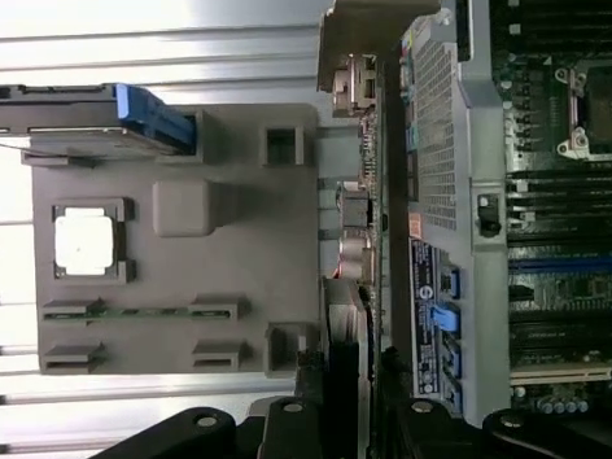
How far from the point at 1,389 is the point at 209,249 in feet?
0.685

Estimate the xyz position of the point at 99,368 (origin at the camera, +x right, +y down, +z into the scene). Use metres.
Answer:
(-0.162, 0.109, 0.409)

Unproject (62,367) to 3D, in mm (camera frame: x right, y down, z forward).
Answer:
(-181, 103, 388)

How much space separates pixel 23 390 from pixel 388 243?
319 mm

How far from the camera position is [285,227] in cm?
40.1

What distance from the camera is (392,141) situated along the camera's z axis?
1.246ft

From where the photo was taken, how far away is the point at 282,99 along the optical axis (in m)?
0.398

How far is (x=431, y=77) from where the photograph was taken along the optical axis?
0.972 feet

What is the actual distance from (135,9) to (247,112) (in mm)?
120

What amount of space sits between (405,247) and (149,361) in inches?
8.60

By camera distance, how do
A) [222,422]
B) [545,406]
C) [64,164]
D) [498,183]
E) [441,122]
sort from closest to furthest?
[222,422] → [498,183] → [441,122] → [64,164] → [545,406]

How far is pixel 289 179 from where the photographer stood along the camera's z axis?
1.306ft

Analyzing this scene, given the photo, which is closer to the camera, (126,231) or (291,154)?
(291,154)

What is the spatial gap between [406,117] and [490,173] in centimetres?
15.6

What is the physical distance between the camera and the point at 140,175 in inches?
15.66

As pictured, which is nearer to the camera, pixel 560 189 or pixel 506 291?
pixel 506 291

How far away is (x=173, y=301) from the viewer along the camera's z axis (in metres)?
0.406

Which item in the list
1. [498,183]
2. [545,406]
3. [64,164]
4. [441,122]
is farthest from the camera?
[545,406]

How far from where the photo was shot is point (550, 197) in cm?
37.7

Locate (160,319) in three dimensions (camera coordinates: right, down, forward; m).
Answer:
(-0.109, 0.067, 0.388)

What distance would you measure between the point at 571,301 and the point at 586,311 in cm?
1.4

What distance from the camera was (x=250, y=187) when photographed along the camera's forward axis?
1.306ft

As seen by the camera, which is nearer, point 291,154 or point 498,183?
point 498,183
